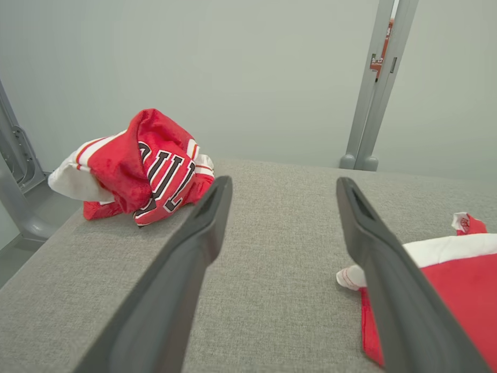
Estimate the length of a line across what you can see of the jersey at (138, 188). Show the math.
True size ≈ 9.8 cm
Opposite edges: (109, 136), (157, 220)
Size in the image = sqrt((157 - 109)^2 + (220 - 136)^2) = 97 px
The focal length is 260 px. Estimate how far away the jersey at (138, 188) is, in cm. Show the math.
Depth = focal length * true size / size in the image = 260 * 9.8 / 97 = 26.3 cm
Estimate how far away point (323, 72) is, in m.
0.621
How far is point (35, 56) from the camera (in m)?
0.650
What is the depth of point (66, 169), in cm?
24.4
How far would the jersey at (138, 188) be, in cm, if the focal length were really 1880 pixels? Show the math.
Depth = focal length * true size / size in the image = 1880 * 9.8 / 97 = 189.9 cm
